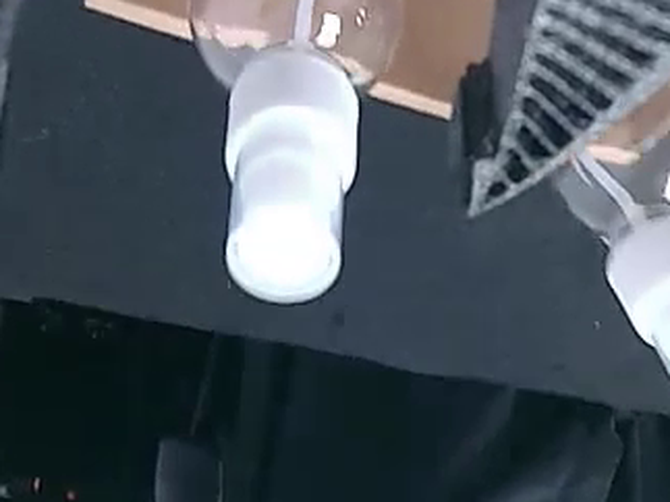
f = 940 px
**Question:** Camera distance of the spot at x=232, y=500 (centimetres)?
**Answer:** The spot at x=232, y=500 sits about 71.7 centimeters away.

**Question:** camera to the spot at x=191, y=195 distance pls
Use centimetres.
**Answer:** I'd say 33.6 centimeters.

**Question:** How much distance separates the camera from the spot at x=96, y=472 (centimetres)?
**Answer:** It's 168.6 centimeters away.

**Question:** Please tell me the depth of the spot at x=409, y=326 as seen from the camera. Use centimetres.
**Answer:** Around 39.6 centimeters.

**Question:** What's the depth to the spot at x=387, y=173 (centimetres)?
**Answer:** 32.6 centimeters from the camera.

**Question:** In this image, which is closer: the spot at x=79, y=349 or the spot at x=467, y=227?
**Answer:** The spot at x=467, y=227 is closer to the camera.

